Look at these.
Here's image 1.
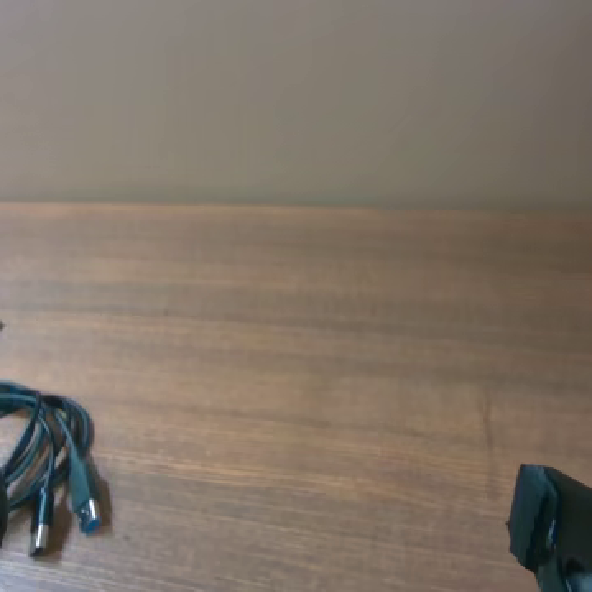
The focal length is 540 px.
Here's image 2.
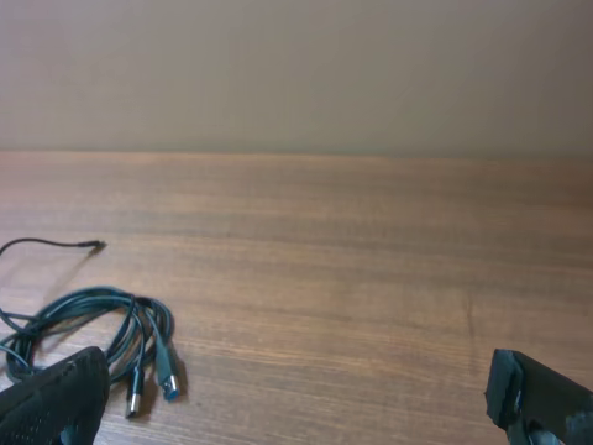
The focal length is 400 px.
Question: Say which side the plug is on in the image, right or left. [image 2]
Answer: Left.

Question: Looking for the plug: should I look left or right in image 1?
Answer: Left.

